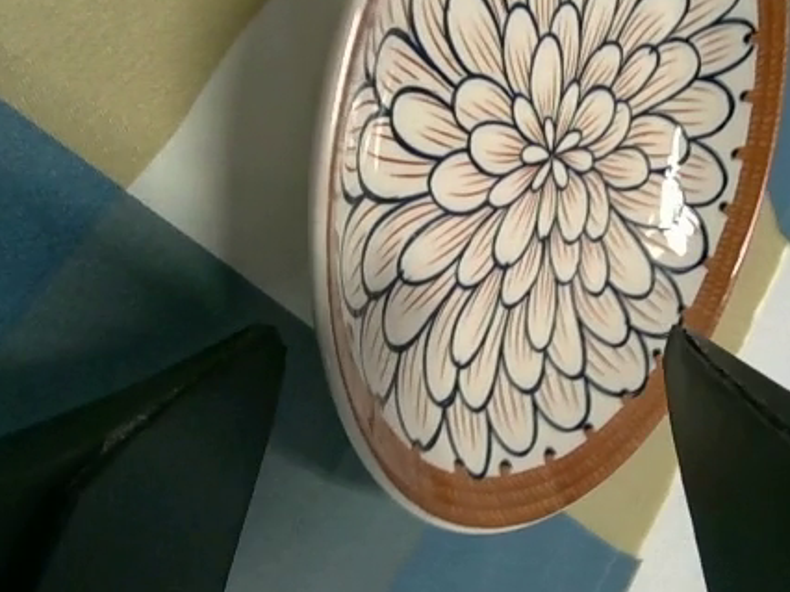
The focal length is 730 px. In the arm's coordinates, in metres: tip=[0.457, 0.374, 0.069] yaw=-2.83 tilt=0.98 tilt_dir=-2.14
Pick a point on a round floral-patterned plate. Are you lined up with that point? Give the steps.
Round floral-patterned plate: pixel (547, 130)
Spot straight below the gripper: (376, 304)
Gap right in the picture ≈ 0.070 m
Gap up in the picture ≈ 0.032 m
Picture right, in the arm's axes = (cos(yaw), sin(yaw)) = (cos(-2.83), sin(-2.83)) = (-0.952, -0.307)
Picture up, in the arm's axes = (-sin(yaw), cos(yaw)) = (0.307, -0.952)
Move = gap right × picture right + gap up × picture up = 0.070 × (-0.952, -0.307) + 0.032 × (0.307, -0.952) = (-0.057, -0.052) m
Target = tip + move = (0.457, 0.374) + (-0.057, -0.052) = (0.400, 0.322) m
Length of the move = √((-0.057)² + (-0.052)²) = 0.077 m
Lined up (within 0.02 m)? 0.077 ≥ 0.02, so no
